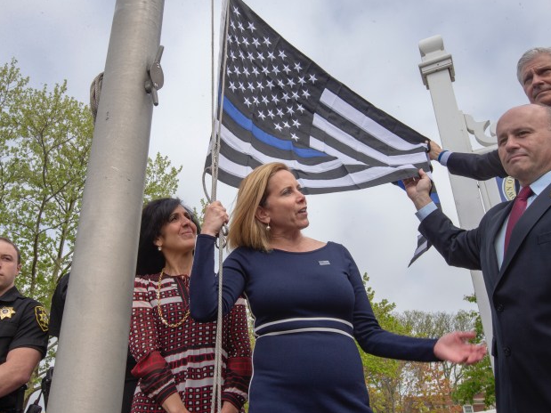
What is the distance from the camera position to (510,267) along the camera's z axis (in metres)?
2.36

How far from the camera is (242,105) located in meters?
4.31

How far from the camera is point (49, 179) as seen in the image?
55.2 feet

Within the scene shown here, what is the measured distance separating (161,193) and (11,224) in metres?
4.44

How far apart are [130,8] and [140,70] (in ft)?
1.01

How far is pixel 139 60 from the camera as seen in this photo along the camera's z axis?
7.56 feet

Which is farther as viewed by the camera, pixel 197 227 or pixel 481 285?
pixel 481 285

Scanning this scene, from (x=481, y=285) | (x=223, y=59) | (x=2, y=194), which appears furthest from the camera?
(x=2, y=194)

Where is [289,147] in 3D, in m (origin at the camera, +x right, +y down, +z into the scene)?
(0.11, -0.46, 4.47)

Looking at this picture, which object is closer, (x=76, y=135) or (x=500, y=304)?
(x=500, y=304)

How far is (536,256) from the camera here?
7.55ft

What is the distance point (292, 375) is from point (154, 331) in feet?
3.10

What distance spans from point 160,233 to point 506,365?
215 centimetres

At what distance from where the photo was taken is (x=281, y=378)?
2.46 m

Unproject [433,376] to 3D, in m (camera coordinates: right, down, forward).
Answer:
(6.66, 7.13, 24.47)

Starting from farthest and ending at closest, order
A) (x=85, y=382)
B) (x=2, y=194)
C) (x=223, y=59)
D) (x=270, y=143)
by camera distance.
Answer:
1. (x=2, y=194)
2. (x=270, y=143)
3. (x=223, y=59)
4. (x=85, y=382)

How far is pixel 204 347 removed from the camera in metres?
3.06

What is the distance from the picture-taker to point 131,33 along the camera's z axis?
234 centimetres

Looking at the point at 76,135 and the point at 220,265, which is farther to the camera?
the point at 76,135

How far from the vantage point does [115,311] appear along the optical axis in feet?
6.24

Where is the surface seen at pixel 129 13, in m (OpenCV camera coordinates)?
(-0.61, -0.80, 2.38)

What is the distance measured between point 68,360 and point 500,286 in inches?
66.0

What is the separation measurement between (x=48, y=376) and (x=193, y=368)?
175 centimetres
